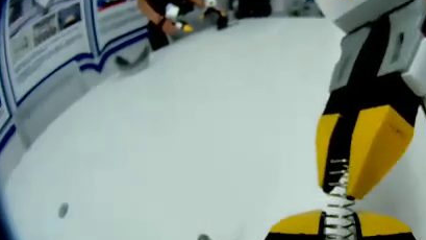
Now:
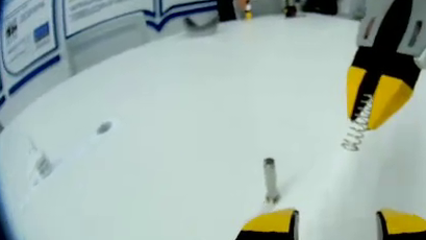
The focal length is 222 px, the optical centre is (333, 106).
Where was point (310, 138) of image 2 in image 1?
[252, 179]
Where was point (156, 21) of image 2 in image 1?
[95, 62]
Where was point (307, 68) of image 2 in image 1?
[241, 88]
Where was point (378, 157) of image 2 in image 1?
hidden
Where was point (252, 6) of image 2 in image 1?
[183, 26]
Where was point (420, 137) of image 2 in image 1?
hidden
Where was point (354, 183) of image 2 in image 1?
hidden
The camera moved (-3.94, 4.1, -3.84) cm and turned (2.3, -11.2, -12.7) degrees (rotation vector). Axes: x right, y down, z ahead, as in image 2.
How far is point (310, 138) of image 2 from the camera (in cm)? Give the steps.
In image 1: (252, 179)
Lens distortion: too large to triangulate
Depth by eye ≈ 32.1 cm
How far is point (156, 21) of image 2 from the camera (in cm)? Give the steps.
In image 1: (95, 62)
Lens distortion: too large to triangulate
Depth by eye ≈ 146.8 cm
